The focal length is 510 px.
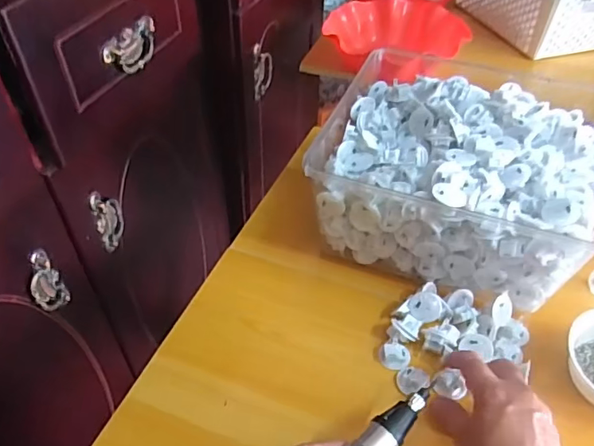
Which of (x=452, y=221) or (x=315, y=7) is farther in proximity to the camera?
(x=315, y=7)

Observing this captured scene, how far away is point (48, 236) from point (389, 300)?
38.3cm

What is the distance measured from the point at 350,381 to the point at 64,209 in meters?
0.358

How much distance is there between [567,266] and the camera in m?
0.494

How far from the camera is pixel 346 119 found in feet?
2.008

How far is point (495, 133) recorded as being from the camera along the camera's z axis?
57.7cm

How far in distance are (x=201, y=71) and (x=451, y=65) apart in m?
0.358

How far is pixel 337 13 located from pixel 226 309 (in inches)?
22.12

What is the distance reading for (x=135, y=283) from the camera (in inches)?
28.66

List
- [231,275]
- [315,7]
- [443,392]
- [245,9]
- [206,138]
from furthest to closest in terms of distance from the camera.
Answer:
1. [315,7]
2. [206,138]
3. [245,9]
4. [231,275]
5. [443,392]

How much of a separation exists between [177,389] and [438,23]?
27.89 inches

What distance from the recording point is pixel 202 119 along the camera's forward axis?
2.577ft

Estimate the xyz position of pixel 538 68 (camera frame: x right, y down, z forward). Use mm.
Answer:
(404, -256, 891)

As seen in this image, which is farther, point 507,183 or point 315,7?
point 315,7

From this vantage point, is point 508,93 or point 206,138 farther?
point 206,138

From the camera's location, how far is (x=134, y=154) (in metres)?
0.648

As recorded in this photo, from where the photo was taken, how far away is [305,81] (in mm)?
1011

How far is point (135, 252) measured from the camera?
710mm

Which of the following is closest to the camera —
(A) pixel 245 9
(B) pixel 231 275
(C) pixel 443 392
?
(C) pixel 443 392

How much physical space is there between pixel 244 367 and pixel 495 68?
671 millimetres

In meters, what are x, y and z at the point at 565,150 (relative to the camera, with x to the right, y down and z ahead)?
(0.291, -0.078, 0.570)

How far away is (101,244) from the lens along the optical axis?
0.633 m

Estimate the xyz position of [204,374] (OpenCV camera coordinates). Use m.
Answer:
(-0.094, 0.154, 0.508)
